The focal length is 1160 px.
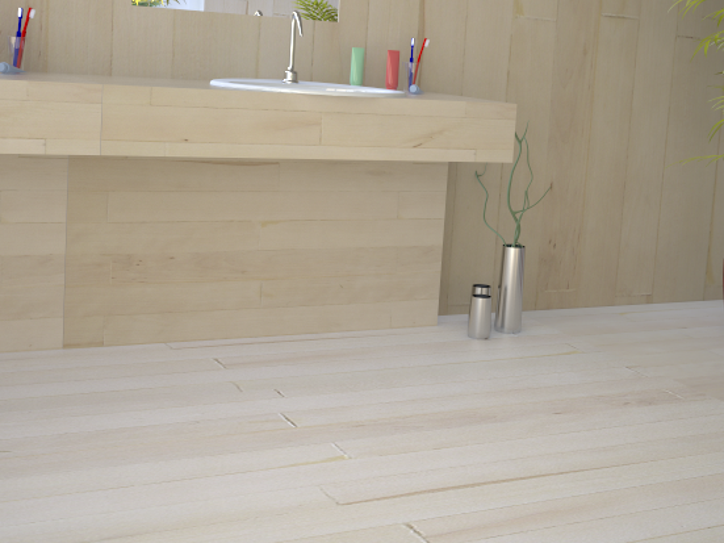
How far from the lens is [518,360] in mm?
3528

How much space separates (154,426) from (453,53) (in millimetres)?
1734

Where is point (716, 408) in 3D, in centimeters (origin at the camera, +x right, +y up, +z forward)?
(97, -38, 314)

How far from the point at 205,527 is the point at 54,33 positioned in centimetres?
170

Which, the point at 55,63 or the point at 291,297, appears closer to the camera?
the point at 55,63

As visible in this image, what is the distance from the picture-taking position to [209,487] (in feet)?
8.04

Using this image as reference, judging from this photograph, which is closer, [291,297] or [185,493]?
[185,493]

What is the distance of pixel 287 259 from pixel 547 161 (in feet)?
3.54

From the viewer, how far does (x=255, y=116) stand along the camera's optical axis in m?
3.09

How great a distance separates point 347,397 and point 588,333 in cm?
117

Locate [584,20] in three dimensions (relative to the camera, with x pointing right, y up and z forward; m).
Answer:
(0.79, 0.90, 4.08)

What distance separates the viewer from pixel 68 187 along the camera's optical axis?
3.33 m

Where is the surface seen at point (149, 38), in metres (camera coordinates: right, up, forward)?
(-0.63, 0.69, 3.47)

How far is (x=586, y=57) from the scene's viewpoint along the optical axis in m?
4.11

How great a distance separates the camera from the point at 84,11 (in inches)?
133

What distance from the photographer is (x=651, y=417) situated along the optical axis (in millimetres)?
3035

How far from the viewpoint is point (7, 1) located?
10.8 feet

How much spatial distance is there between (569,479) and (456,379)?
772mm

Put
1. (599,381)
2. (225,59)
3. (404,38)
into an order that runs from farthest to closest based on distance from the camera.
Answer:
(404,38) > (225,59) > (599,381)

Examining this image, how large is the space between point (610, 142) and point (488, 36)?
660 millimetres

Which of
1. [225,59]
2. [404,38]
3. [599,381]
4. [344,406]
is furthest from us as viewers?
[404,38]

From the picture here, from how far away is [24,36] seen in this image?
3.22 metres
